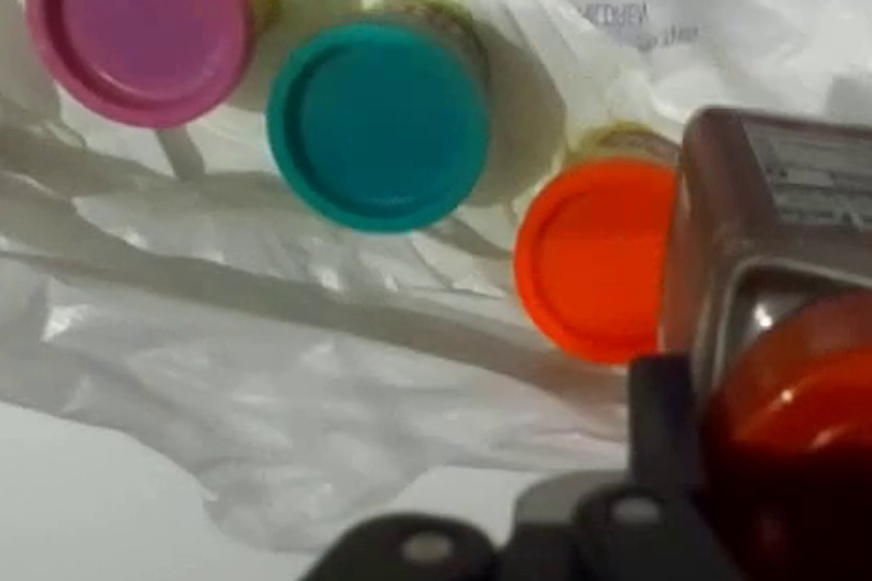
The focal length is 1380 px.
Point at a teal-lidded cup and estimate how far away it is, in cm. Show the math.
Pixel: (375, 119)
Edges: (379, 4), (379, 233)
Size in pixels = 233 - 4 = 229 px
Physical size ≈ 5.3 cm
Distance from the camera = focal length × physical size / size in pixels = 1380 × 5.3 / 229 = 31.9 cm
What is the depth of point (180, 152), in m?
0.36
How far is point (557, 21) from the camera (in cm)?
35.0
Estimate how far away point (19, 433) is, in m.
0.43
